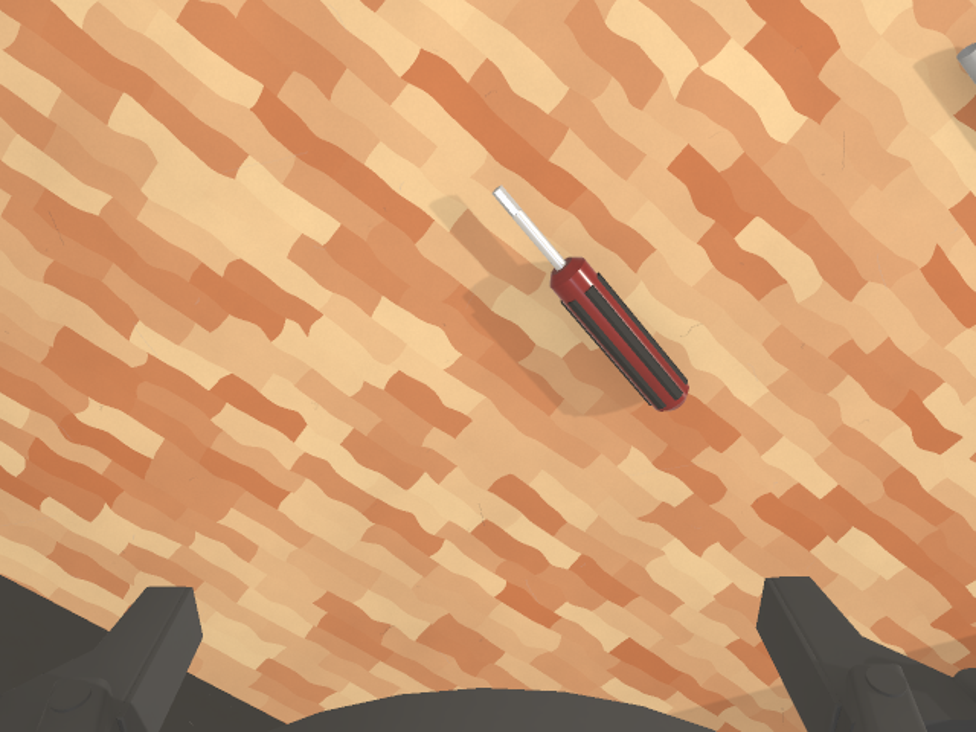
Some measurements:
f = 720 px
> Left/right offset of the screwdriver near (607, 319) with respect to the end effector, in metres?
0.044 m right
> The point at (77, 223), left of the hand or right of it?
left
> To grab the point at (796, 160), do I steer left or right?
right
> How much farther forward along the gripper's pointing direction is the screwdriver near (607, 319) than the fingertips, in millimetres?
around 138 mm
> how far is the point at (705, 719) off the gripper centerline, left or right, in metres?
0.108 m right
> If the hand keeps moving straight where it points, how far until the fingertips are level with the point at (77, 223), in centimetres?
around 15.6 cm
